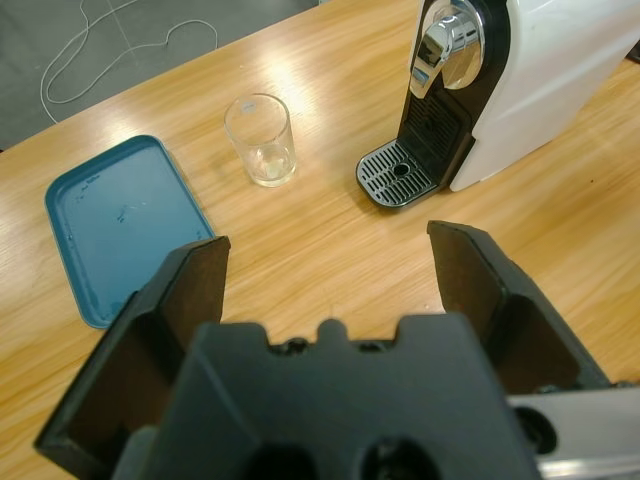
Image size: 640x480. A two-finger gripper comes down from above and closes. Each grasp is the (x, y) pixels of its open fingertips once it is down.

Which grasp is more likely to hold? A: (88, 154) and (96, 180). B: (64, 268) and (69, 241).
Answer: A

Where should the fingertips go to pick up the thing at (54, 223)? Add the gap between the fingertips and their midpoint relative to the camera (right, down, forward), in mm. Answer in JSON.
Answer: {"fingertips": [[57, 263], [77, 251]], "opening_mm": 28, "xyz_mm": [-321, -2, 364]}

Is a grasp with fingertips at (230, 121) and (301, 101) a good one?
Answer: No

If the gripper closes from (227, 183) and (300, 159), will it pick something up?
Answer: No

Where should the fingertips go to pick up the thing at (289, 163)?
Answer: [[224, 146], [294, 118]]

